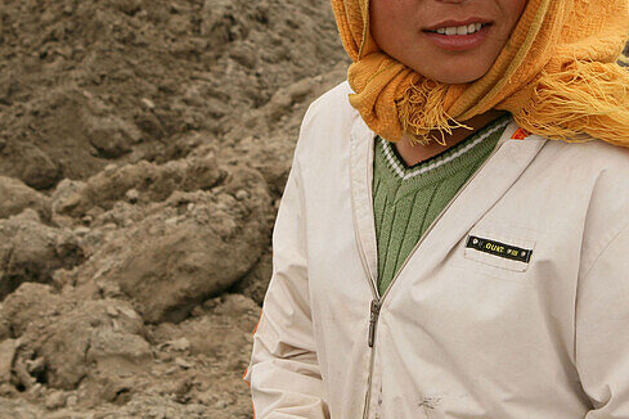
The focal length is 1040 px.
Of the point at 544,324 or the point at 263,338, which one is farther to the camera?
the point at 263,338

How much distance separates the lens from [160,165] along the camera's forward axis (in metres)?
5.45

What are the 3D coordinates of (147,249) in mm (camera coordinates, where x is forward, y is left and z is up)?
(4137, 669, -160)

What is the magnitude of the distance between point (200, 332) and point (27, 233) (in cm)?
109

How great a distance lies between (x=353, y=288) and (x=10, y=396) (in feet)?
7.93

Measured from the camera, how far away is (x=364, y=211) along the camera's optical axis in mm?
1708

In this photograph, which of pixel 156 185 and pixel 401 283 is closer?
pixel 401 283

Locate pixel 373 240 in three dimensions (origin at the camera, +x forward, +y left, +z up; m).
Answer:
(1.67, -0.09, -0.05)

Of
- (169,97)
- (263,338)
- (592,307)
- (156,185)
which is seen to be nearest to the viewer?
(592,307)

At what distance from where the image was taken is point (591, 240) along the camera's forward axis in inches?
57.0

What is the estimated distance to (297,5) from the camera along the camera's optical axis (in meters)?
7.52

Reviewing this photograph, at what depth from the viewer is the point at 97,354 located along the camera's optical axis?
12.3 feet

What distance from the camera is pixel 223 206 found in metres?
4.26

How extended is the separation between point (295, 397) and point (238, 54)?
5.02m

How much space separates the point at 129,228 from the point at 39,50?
2276 millimetres

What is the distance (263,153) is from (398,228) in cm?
322

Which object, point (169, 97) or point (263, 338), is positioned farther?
point (169, 97)

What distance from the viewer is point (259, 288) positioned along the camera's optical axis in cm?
416

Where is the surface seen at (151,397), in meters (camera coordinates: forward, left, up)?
(3.48, 0.54, -0.62)

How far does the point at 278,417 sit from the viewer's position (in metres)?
1.88

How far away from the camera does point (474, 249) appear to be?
5.03 feet

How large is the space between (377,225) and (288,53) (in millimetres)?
5407

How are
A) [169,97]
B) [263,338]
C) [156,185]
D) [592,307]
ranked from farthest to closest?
[169,97] > [156,185] > [263,338] > [592,307]
